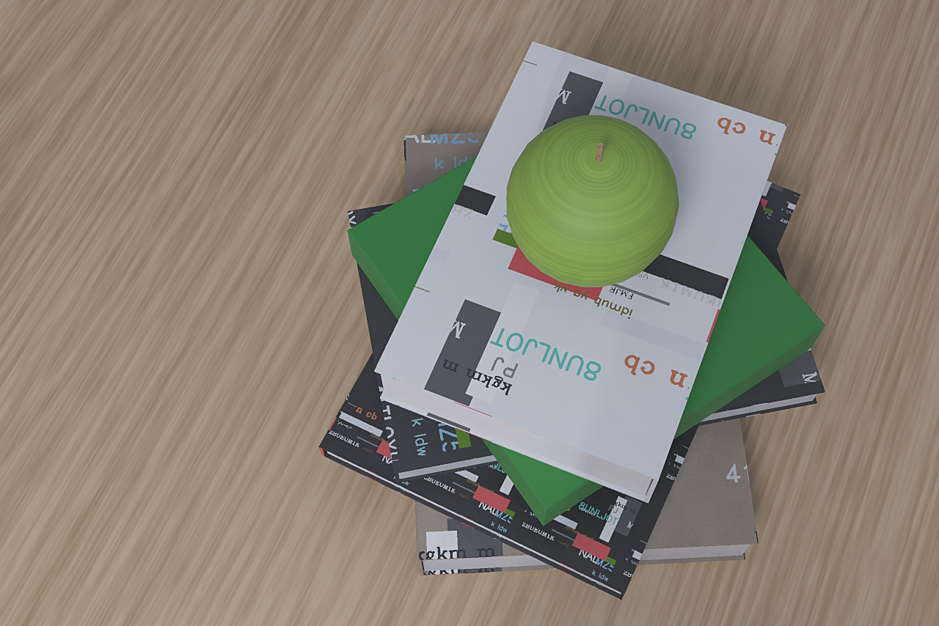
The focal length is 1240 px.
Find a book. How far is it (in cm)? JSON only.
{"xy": [568, 341], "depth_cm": 52.8}
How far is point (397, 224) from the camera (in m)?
0.59
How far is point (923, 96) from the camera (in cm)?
72.5
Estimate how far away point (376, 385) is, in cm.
60.2
